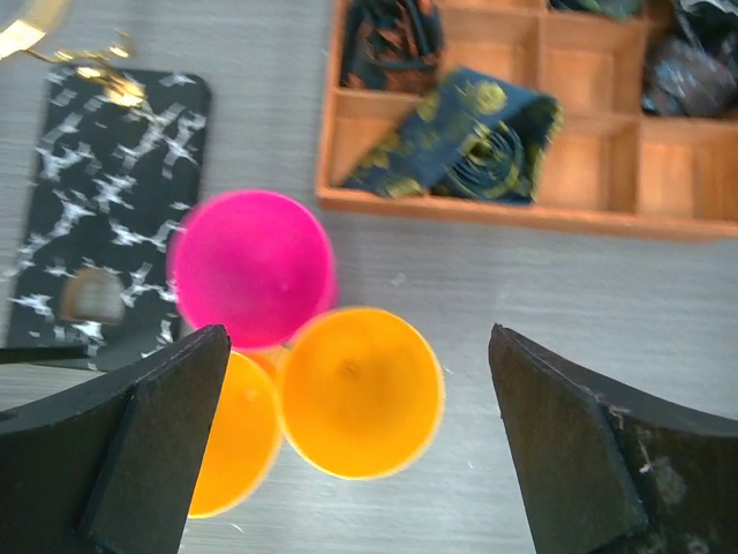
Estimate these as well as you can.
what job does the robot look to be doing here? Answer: Unclear from one frame, but it may be sorting or picking up items on the table, with the gripper open and empty.
distance from camera to the tray at pixel (520, 214)? Answer: Maybe 356mm.
What distance is the spot at pixel (405, 459) from the camera at? Answer: 225mm.
Where along the depth axis is the spot at pixel (536, 492), counting from the camera? Answer: Roughly 109mm.
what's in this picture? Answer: A top-down view between two dark gripper fingers of a gray wood-grain surface with a pink cup, orange cups, a black and white marbled board, and a wooden compartment box holding rolled patterned fabric.
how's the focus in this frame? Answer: Soft, slightly blurry overall
